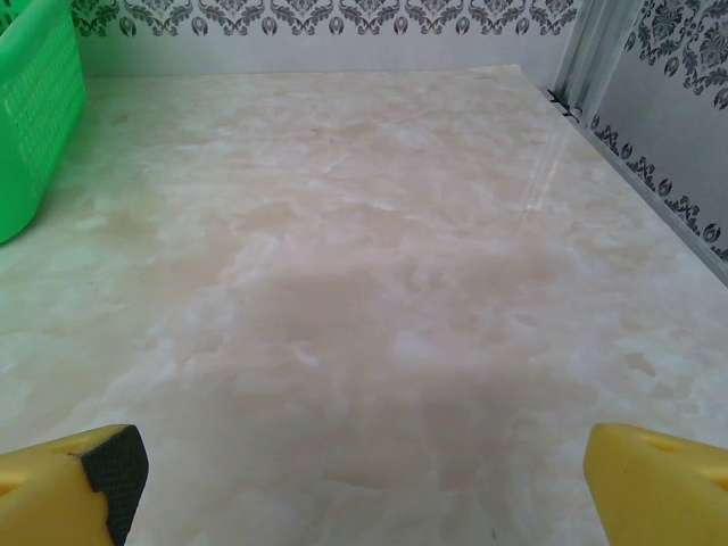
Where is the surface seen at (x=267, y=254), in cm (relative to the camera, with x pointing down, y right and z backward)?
(-1.3, -5.4, -25.0)

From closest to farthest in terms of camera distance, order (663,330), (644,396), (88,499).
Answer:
(88,499)
(644,396)
(663,330)

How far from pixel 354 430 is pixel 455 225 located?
0.146m

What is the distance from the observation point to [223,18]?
0.386 m

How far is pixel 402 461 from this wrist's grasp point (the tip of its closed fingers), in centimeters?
8.9

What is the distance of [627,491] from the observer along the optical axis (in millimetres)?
80

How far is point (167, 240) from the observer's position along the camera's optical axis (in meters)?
0.253

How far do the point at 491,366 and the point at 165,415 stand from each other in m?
0.142

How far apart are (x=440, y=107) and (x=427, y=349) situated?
0.840 feet

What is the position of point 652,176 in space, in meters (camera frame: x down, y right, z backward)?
(-0.089, 0.254, -0.391)

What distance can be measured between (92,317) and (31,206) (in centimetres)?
9.0

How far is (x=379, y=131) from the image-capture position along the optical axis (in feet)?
1.157

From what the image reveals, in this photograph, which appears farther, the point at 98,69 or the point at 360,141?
the point at 98,69

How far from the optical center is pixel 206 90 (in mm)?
391

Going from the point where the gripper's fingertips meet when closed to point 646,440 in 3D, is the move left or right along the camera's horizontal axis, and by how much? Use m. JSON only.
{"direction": "right", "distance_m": 0.050}

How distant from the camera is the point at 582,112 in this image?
462 millimetres

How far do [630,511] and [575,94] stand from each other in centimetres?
47.4

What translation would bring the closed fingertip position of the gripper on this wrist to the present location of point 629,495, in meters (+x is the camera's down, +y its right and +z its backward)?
(0.004, 0.047, 0.014)

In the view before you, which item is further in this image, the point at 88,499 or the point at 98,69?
the point at 98,69

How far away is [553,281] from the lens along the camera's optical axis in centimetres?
24.6

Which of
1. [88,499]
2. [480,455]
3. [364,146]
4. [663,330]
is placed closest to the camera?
[88,499]

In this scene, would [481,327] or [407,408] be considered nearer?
[407,408]

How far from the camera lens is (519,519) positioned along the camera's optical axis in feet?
0.527

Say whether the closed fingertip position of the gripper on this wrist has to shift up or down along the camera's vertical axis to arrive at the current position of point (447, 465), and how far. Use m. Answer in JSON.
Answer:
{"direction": "down", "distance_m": 0.038}

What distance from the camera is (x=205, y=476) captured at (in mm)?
165

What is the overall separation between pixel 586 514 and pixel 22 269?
28.6cm

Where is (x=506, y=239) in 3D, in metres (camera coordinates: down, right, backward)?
(-0.023, 0.086, -0.269)
